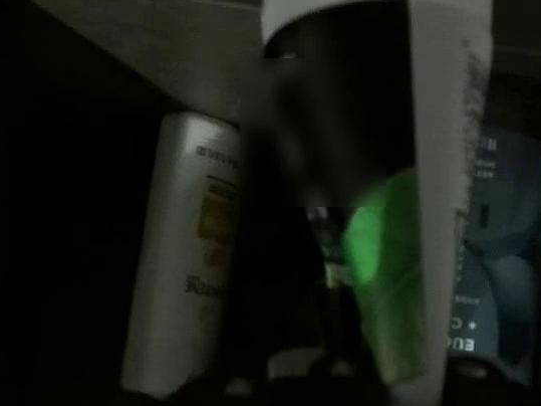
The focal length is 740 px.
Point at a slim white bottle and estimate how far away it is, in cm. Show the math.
Pixel: (184, 254)
Edge pixels: (141, 248), (230, 262)
Size in the image = √((230 - 141)² + (262 - 248)²) = 90 px
Actual size ≈ 3.7 cm
Depth = focal length × actual size / size in the image = 740 × 3.7 / 90 = 30.4 cm
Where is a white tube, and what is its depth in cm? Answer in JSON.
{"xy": [400, 223], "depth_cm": 12.0}
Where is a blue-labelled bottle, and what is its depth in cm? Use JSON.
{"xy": [509, 234], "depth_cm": 21.6}
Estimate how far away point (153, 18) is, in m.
0.209
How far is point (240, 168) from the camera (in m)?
0.300
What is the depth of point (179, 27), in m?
0.213
